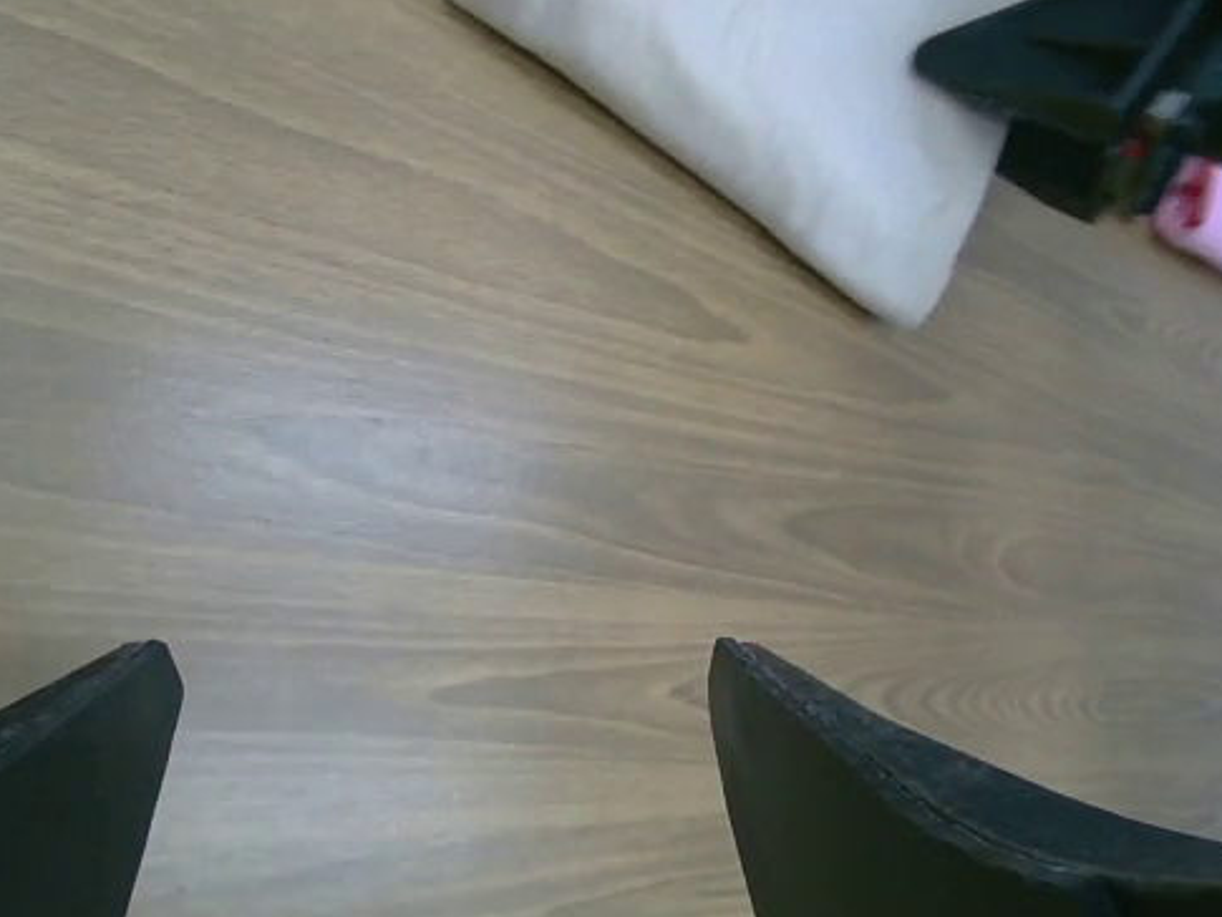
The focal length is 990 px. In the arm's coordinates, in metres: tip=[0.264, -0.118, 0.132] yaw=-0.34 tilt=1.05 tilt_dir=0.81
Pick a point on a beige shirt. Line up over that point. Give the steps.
Beige shirt: at (777, 64)
Spot straight below the gripper: (188, 629)
Offset right in the picture ~ 0.183 m
Offset up in the picture ~ 0.179 m
Picture right, in the arm's axes = (cos(yaw), sin(yaw)) = (cos(-0.34), sin(-0.34)) = (0.943, -0.333)
Picture up, in the arm's axes = (-sin(yaw), cos(yaw)) = (0.333, 0.943)
Move = offset right * picture right + offset up * picture up = 0.183 * (0.943, -0.333) + 0.179 * (0.333, 0.943) = (0.232, 0.108) m
Goal = tip + move = (0.264, -0.118) + (0.232, 0.108) = (0.496, -0.010) m
Distance to move = sqrt(0.232**2 + 0.108**2) = 0.256 m
Already lined up (within 0.02 m)? 0.256 >= 0.02, so no
